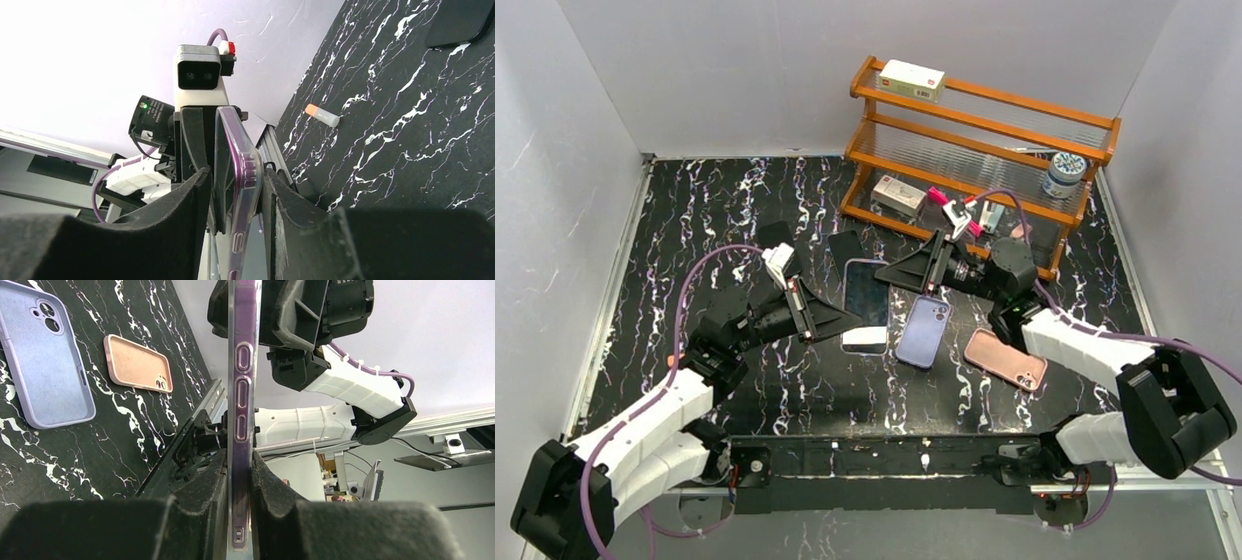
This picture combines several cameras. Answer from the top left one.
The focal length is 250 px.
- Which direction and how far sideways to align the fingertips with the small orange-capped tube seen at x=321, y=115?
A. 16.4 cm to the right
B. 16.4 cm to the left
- A
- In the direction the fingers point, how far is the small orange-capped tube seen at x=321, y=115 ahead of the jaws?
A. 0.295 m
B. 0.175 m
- A
